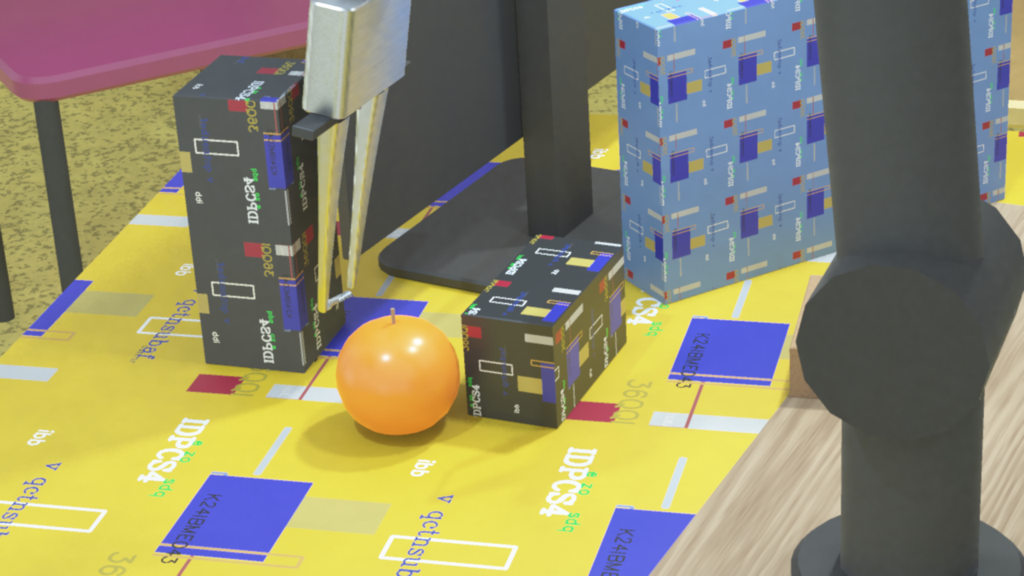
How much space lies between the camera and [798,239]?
1659 millimetres

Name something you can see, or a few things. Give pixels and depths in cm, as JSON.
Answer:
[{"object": "monitor", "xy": [471, 118], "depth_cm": 161.1}]

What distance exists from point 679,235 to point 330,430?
0.290m

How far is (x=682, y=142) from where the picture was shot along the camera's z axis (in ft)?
5.169

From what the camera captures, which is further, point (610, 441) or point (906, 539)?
point (610, 441)

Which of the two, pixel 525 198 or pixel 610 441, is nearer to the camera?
pixel 610 441

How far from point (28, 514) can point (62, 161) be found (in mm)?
1285

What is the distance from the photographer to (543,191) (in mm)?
1690

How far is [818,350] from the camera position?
1.150 metres

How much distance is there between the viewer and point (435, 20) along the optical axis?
1546mm

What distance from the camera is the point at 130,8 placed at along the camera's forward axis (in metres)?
2.802

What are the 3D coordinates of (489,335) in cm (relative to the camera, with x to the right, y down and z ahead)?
(-1.4, 3.0, 145.7)

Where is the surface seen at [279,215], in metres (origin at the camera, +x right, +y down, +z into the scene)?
(-0.150, -0.047, 1.507)

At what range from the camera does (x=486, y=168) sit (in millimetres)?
1860

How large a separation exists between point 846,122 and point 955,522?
225 millimetres

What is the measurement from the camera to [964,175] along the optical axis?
112.2cm

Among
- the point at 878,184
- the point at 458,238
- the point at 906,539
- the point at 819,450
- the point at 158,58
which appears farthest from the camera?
the point at 158,58

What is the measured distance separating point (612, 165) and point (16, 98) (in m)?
2.226
